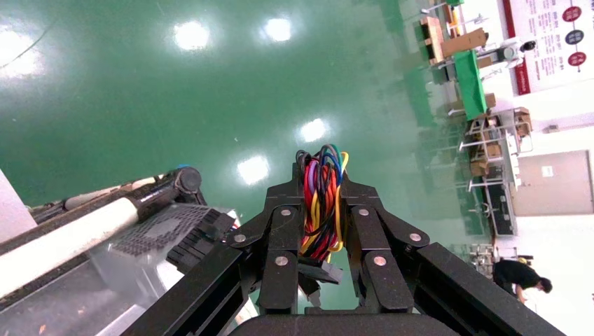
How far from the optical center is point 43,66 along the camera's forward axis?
949 millimetres

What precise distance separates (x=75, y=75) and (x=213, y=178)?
0.646 metres

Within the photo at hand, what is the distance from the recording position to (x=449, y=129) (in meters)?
5.800

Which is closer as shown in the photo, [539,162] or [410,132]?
[410,132]

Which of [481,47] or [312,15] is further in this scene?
[481,47]

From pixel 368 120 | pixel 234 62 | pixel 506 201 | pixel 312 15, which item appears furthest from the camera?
pixel 506 201

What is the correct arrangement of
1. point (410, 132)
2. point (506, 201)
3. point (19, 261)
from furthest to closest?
point (506, 201) → point (410, 132) → point (19, 261)

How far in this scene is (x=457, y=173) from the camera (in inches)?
228.74

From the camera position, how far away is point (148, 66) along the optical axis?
1.225m

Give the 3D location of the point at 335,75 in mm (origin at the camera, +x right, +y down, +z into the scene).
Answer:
(295, -784, 2492)

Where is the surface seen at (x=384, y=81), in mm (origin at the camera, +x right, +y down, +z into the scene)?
(951, -1003, 3405)

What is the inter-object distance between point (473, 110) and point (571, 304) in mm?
4074

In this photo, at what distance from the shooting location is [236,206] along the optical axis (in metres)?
1.516

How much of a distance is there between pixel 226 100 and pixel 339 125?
115.3cm

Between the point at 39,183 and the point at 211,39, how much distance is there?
96.9 cm

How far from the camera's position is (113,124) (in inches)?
43.23

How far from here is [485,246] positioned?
6017 mm

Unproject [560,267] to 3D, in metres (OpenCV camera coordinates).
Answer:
(4.897, 1.800, 5.676)

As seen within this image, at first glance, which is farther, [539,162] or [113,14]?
[539,162]

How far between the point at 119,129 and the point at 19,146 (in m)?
0.289

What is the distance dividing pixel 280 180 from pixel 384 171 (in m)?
1.653

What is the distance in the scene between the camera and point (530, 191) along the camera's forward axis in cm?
633.7

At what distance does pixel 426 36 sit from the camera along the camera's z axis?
196.86 inches
